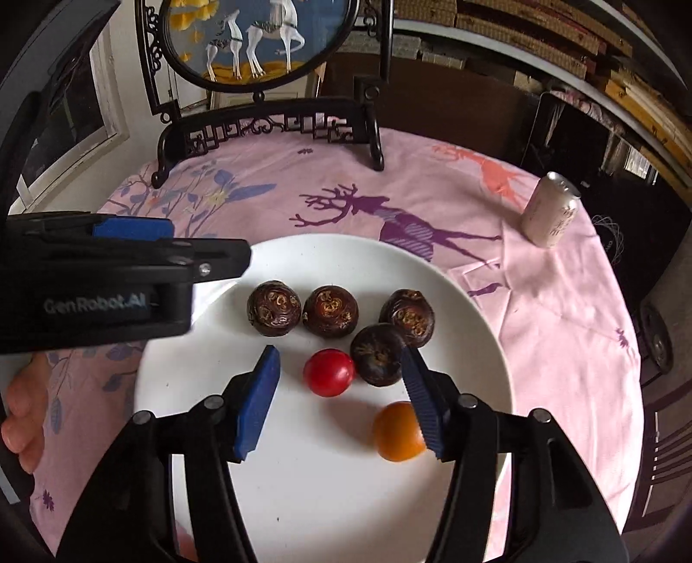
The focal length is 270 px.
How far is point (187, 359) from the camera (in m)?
0.169
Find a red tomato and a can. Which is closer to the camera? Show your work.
Red tomato: at (329, 373), depth ≈ 14.8 cm
Can: at (552, 210), depth ≈ 23.8 cm
Comparison: 14.8 < 23.8
Answer: red tomato
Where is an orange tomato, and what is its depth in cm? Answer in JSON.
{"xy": [398, 431], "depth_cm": 12.7}
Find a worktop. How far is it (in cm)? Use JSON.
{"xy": [562, 325], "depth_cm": 19.9}
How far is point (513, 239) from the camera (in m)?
0.279
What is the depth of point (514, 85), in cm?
61.5
